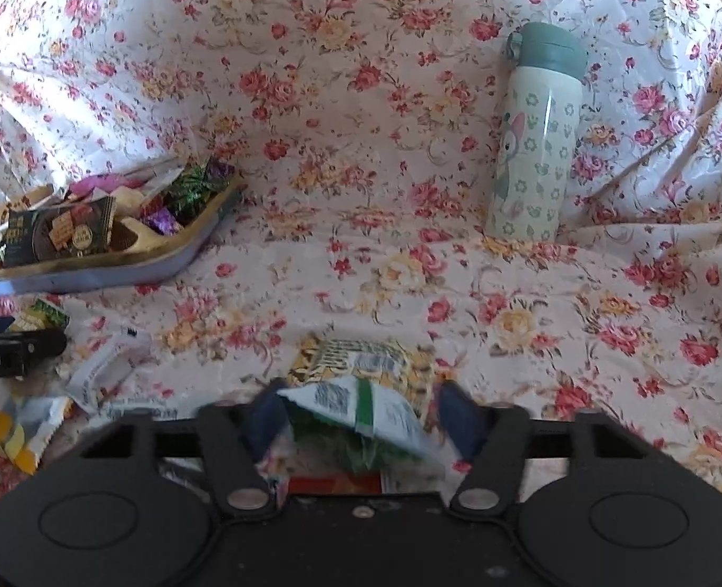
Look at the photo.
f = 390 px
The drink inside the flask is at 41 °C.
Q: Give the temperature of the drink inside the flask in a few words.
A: 41 °C
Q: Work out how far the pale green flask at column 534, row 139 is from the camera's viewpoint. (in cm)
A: approximately 26.5 centimetres
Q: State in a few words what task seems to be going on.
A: Picking up snack packets
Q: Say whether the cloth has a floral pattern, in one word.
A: Yes
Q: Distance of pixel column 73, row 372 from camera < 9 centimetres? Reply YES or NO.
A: NO
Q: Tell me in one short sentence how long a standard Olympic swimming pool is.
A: A standard Olympic swimming pool is 50 metres long.
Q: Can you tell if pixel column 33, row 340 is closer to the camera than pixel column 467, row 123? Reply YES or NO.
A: YES
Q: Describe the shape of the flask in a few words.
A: Tall and cylindrical
